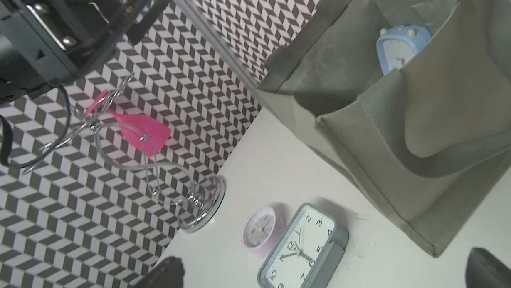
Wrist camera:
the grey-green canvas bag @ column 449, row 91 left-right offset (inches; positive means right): 5.3
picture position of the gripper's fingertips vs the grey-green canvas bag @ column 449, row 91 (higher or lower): lower
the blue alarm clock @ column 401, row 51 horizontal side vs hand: right
